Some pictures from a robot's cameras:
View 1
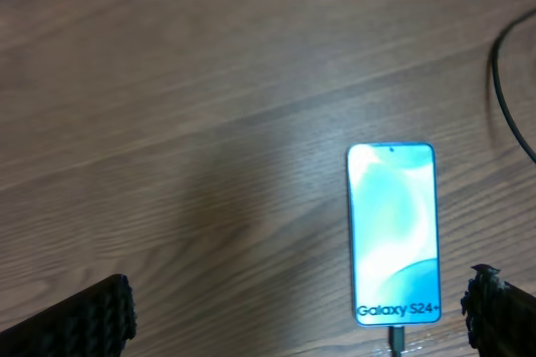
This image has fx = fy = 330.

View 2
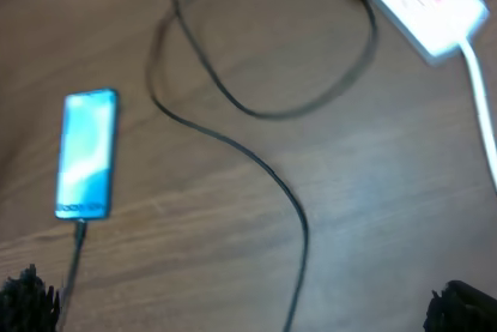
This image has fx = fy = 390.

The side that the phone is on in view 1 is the right.
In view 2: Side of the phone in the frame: left.
